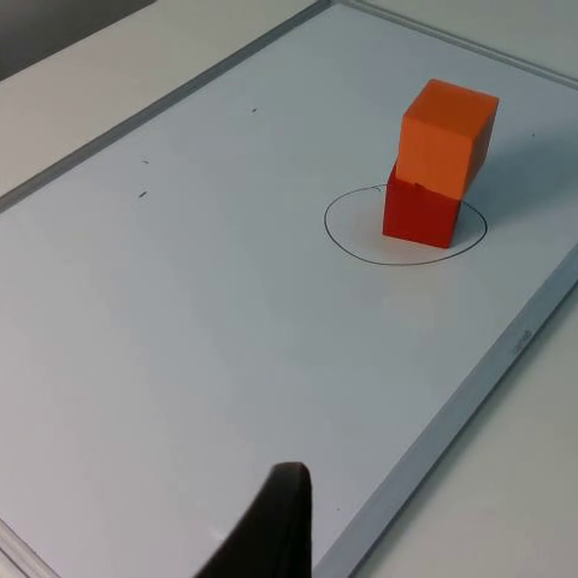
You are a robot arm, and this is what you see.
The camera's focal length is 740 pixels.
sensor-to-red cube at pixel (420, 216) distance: 20in
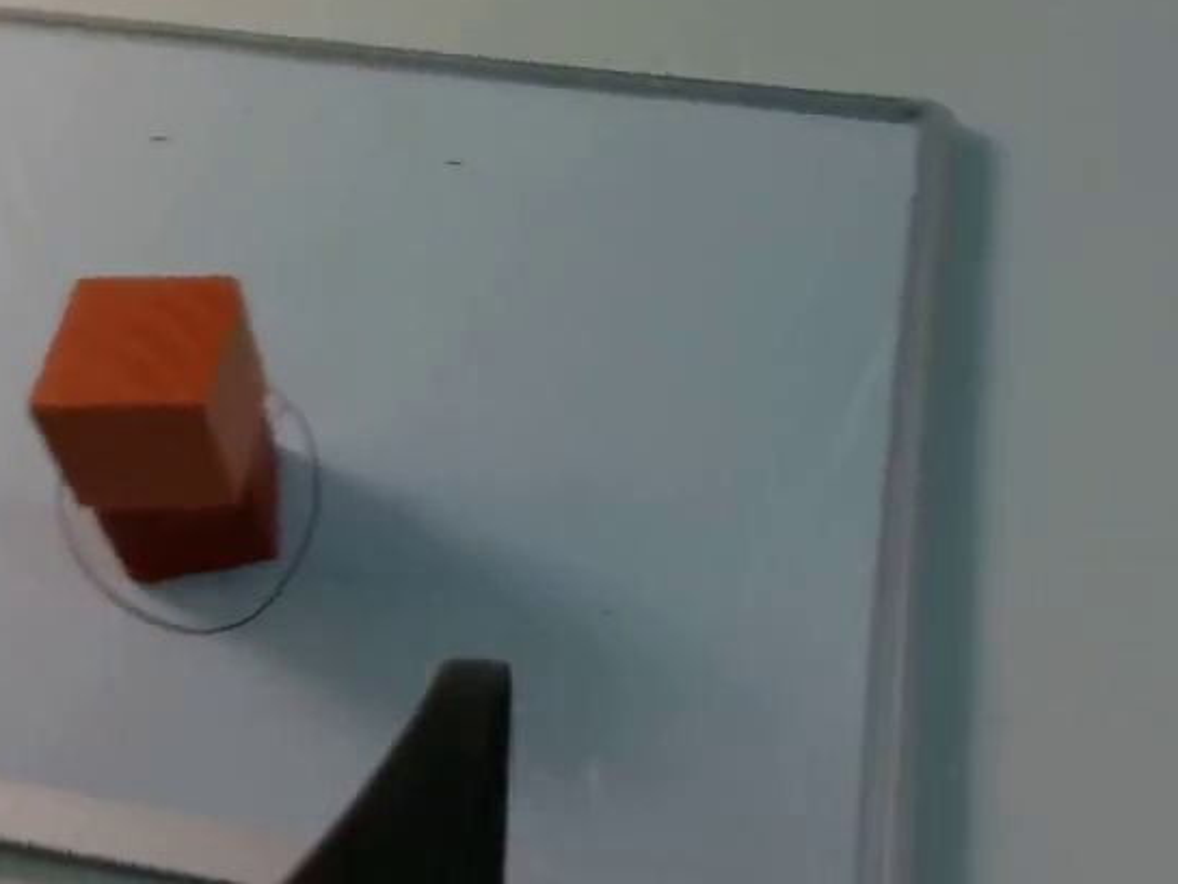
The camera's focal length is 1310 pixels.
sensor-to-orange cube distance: 14in
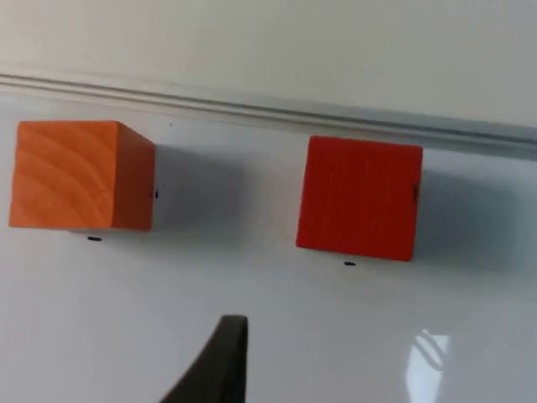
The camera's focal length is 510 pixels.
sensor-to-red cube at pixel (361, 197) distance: 8in
